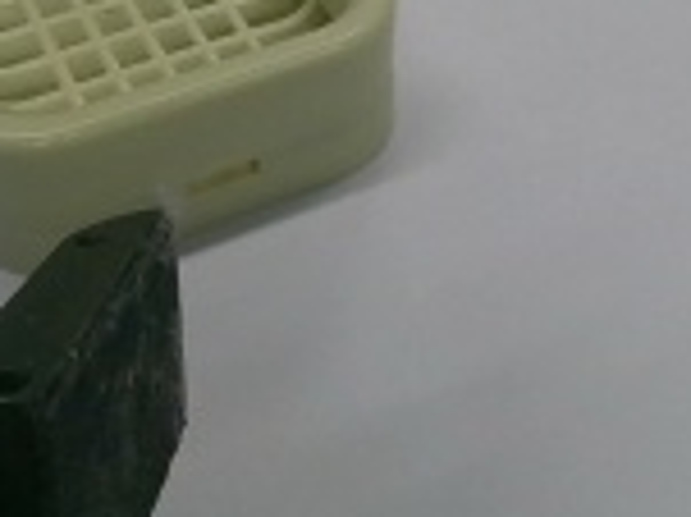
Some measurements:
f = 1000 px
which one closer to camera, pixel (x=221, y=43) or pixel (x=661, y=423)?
pixel (x=661, y=423)

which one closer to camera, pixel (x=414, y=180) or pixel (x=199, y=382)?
pixel (x=199, y=382)

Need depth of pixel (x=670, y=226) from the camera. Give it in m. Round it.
0.19

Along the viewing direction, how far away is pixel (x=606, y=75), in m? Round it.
0.21

